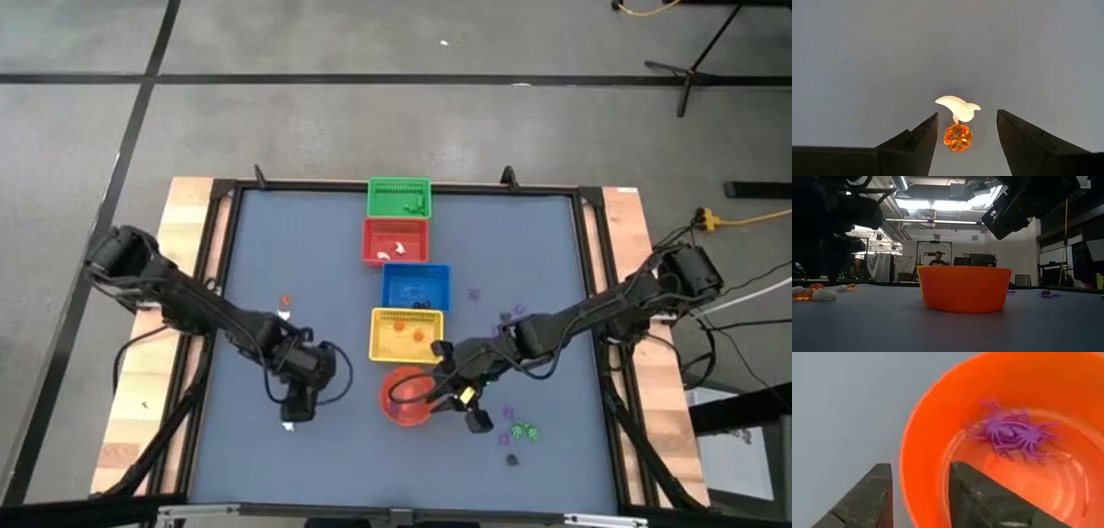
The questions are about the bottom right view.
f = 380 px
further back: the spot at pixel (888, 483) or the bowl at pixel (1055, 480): the bowl at pixel (1055, 480)
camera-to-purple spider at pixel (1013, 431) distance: 21cm
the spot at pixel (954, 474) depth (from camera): 10cm
